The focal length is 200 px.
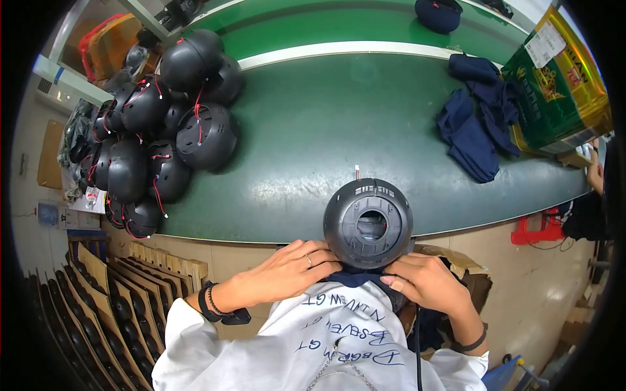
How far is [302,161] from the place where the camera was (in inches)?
14.20

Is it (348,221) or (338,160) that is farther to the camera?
(338,160)

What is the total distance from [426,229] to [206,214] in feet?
1.448

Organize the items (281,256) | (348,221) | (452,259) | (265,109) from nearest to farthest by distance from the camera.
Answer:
(348,221) → (281,256) → (265,109) → (452,259)

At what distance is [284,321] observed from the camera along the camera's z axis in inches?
13.27

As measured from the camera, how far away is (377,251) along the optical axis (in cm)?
24.6

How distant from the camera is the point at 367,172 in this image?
0.341m

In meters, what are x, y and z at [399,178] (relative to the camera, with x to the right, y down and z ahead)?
(0.149, -0.017, 0.333)

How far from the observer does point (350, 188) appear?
0.271 metres

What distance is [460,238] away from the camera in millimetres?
940

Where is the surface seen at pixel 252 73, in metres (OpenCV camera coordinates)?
(-0.143, -0.262, 0.386)

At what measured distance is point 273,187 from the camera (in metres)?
0.364

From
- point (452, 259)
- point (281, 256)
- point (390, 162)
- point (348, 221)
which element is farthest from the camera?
point (452, 259)

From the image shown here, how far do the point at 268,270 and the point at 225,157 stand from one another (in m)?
0.235

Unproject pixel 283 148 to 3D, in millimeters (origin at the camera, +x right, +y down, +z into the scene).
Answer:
(-61, -74, 370)

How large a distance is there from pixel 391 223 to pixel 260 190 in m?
0.240

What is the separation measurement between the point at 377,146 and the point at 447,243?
1006mm

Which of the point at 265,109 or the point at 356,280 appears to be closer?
the point at 356,280

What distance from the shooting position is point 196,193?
1.275 feet

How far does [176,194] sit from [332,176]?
13.46 inches

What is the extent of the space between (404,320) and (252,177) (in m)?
0.657

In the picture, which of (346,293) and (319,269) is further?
(346,293)

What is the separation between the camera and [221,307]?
0.266m
